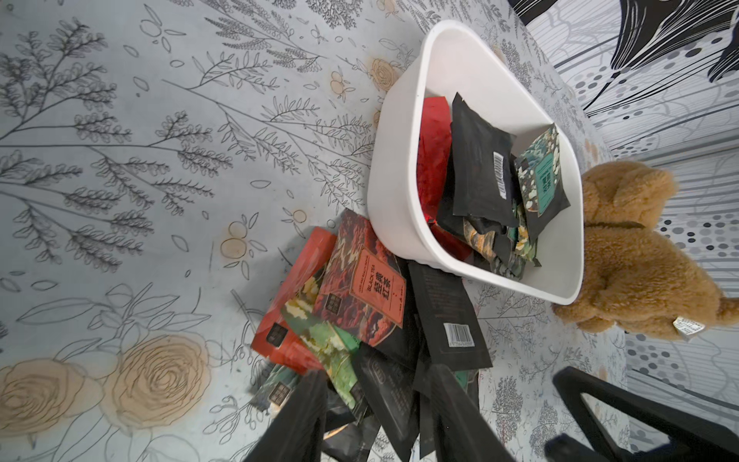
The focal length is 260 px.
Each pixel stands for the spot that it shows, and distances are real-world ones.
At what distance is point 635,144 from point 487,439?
854 mm

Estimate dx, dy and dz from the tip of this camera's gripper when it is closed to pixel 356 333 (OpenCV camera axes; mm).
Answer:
(-11, 6, 62)

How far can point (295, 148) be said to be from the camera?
0.173 meters

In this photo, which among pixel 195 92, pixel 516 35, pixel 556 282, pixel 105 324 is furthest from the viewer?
pixel 516 35

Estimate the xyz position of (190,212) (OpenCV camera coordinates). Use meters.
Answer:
(-0.097, -0.010, 0.137)

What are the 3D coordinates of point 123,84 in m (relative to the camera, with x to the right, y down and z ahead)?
(-0.122, -0.068, 0.126)

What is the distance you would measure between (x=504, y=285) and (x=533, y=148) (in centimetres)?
13.4

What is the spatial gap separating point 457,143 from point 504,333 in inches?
8.58

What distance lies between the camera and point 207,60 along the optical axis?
14.8cm

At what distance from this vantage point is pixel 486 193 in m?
0.189

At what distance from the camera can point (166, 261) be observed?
13.0cm

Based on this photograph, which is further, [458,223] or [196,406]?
[458,223]

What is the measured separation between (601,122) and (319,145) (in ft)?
2.235

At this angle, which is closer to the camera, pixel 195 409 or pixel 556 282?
pixel 195 409

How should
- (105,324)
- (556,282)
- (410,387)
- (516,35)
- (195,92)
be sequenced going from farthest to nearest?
(516,35) → (556,282) → (410,387) → (195,92) → (105,324)

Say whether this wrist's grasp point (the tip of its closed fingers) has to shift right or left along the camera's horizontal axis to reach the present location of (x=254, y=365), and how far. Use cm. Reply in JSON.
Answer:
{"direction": "left", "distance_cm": 6.9}

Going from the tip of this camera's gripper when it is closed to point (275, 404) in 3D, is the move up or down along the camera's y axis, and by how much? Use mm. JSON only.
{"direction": "down", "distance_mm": 40}

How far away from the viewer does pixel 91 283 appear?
114 mm

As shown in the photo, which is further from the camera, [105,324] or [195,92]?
[195,92]

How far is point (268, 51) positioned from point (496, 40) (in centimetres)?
32.0

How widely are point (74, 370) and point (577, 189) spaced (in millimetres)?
405

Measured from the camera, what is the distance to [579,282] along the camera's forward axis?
0.855ft

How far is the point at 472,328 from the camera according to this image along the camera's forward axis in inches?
8.93

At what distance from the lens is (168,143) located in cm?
13.4

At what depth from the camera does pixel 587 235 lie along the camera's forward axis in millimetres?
377

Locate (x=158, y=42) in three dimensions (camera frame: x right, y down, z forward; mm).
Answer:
(-113, -93, 136)

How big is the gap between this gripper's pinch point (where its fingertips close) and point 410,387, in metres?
0.104
